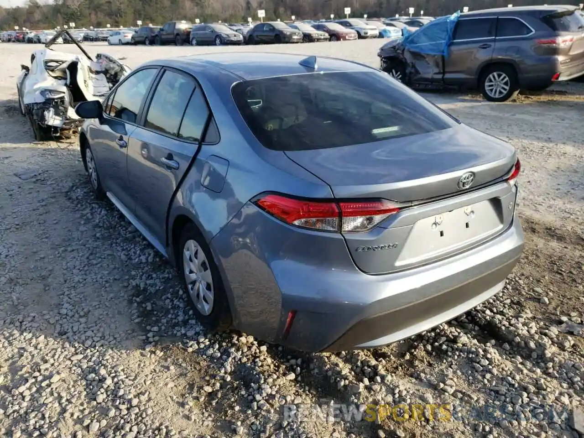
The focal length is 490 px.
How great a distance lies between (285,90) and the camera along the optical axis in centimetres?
299

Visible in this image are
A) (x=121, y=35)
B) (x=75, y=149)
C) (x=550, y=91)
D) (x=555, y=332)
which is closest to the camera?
(x=555, y=332)

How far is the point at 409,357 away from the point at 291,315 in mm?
917

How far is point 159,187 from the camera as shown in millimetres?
3281

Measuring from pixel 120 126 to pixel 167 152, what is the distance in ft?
3.60

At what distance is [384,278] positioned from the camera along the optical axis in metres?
2.26

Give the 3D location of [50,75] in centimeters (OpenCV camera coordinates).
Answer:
(-402, -240, 816)

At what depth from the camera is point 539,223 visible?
446 cm

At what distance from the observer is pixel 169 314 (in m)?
3.30

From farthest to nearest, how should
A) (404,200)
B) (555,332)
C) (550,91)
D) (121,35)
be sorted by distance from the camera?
1. (121,35)
2. (550,91)
3. (555,332)
4. (404,200)

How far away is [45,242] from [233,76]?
2491mm

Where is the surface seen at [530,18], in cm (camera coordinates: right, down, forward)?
(463, -391, 952)

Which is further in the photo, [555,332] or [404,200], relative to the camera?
[555,332]

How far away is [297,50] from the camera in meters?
23.7

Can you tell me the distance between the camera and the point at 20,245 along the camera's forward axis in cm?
428

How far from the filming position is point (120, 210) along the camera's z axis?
14.5 ft

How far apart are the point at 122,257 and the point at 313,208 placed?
2.45 m

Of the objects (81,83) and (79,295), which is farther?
(81,83)

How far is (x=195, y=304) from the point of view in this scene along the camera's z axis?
122 inches

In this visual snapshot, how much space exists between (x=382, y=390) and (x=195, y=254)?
1323mm

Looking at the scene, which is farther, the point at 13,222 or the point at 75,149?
the point at 75,149

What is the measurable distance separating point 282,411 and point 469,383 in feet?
3.31

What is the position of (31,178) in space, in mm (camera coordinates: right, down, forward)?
(-3172, -491, 5961)
